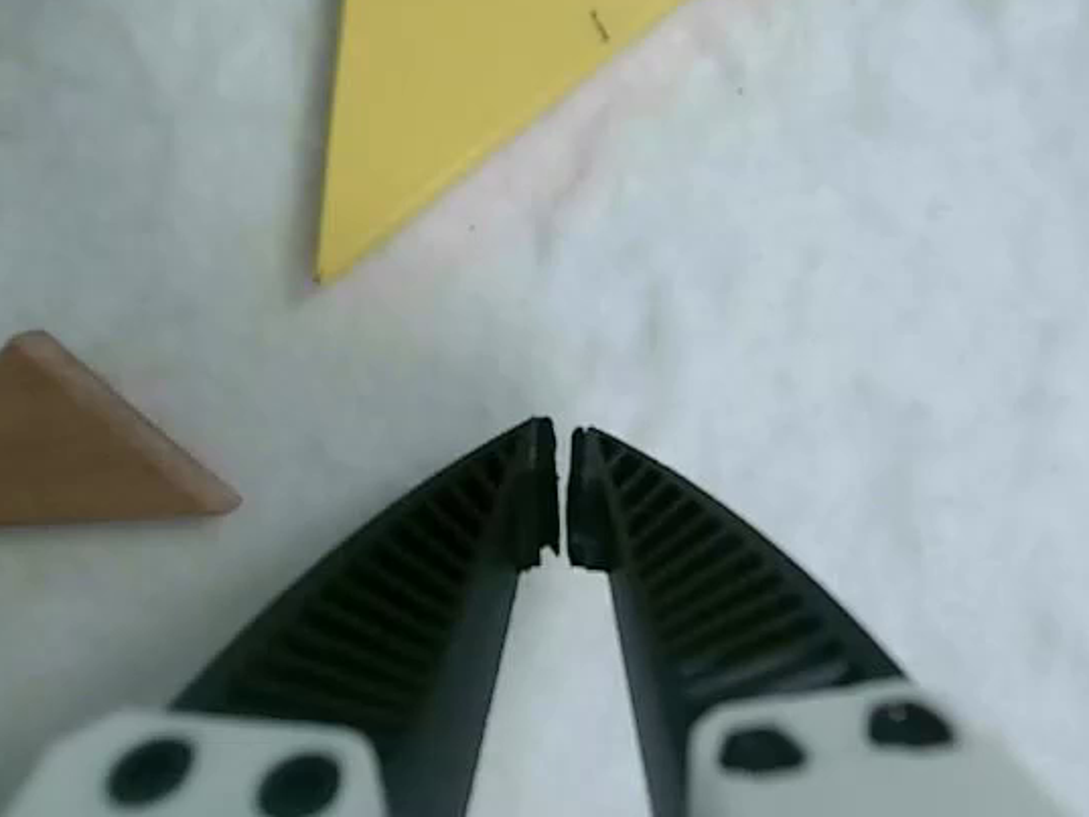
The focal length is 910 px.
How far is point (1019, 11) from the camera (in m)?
0.14
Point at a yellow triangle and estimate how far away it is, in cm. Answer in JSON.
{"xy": [495, 7], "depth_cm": 13.1}
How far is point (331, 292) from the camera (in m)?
0.13
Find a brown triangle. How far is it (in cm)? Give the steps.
Location: (61, 453)
Edge pixels: (87, 367), (93, 521)
Apparent size = √((93 − 87)² + (521 − 367)²) = 154 px
Real size ≈ 1.9 cm
Distance = focal length × real size / apparent size = 910 × 1.9 / 154 = 11.2 cm
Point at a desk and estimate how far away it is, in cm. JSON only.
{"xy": [962, 250], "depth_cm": 14.1}
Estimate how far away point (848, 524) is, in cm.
13.7
